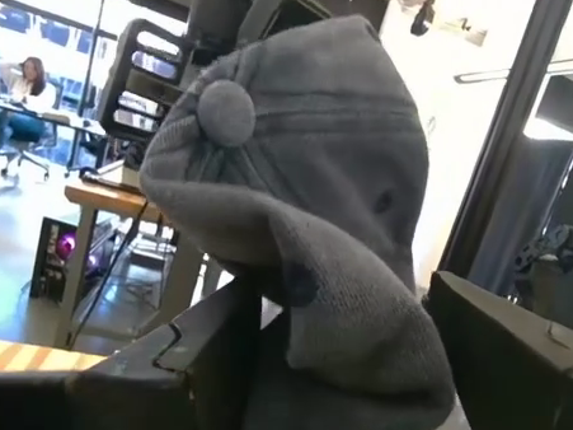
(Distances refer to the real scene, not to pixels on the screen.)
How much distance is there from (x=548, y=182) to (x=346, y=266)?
9.420ft

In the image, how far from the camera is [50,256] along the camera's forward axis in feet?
7.901

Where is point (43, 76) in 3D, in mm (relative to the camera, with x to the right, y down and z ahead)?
(-2384, -1358, 4197)

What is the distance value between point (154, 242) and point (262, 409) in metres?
3.160

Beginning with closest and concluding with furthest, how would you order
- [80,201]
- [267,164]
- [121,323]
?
[267,164], [80,201], [121,323]

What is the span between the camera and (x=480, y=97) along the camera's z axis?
12.439 ft

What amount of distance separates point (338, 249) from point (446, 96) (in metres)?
4.424

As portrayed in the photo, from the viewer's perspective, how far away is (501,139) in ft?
1.739

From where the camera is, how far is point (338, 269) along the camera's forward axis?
0.080 m

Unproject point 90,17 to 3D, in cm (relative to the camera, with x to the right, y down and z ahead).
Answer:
(-192.5, -195.1, 418.7)

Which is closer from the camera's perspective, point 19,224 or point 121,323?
point 121,323

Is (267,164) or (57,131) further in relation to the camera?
(57,131)

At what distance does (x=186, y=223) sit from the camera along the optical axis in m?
0.091

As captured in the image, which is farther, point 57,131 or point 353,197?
point 57,131

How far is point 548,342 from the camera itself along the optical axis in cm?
6.3

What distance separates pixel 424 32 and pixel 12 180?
14.924 ft

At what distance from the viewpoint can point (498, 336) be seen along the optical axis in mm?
71

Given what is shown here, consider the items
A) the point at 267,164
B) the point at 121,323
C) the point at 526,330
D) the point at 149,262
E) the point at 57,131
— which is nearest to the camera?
the point at 526,330

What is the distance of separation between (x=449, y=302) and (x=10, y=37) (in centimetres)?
509.8

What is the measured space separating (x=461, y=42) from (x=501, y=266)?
2385 millimetres

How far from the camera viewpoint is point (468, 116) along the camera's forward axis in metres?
3.879

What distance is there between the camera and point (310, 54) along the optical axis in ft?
0.317

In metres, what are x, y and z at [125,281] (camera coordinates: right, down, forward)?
(-1.011, 0.421, 2.646)
